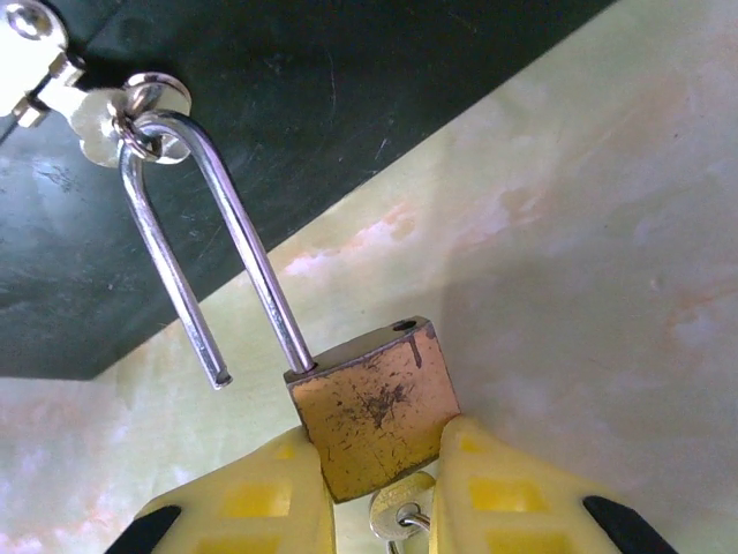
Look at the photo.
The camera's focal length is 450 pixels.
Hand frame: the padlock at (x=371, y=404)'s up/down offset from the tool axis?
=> Looks like 1.8 cm up.
